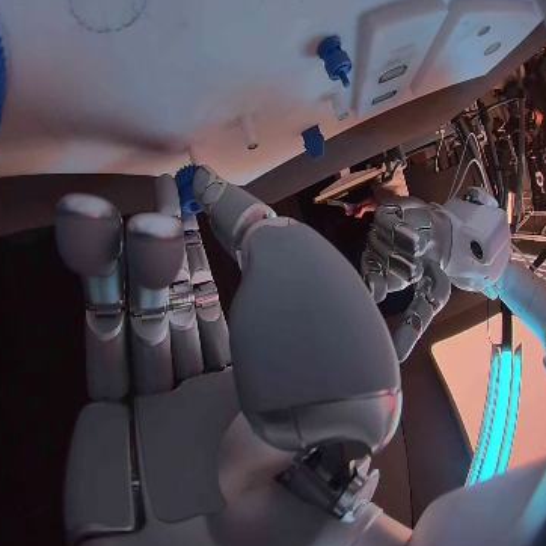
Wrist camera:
> Estimate depth: the point at [287, 70]. (Unit: centimetres) Roughly is fine. Number only.
9
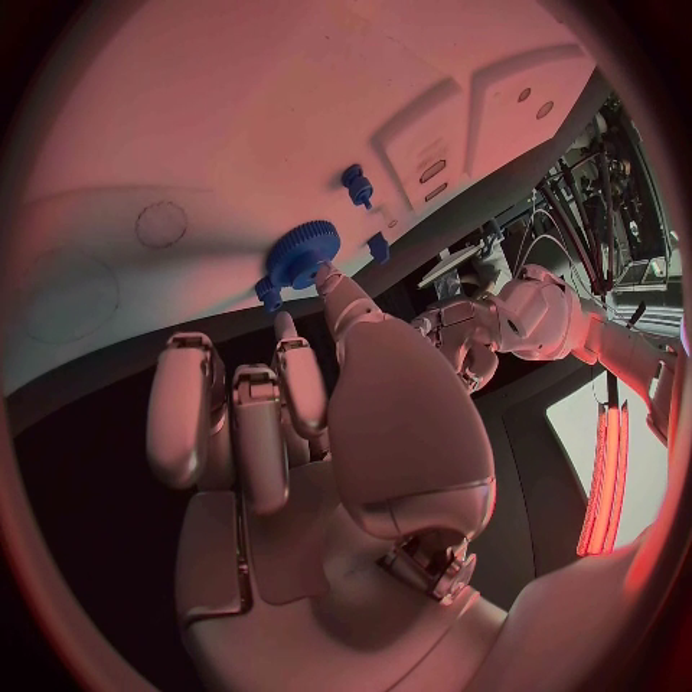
> Estimate depth: the gear at [300, 255]. (Unit: centimetres) Roughly is fine. Number only.
13
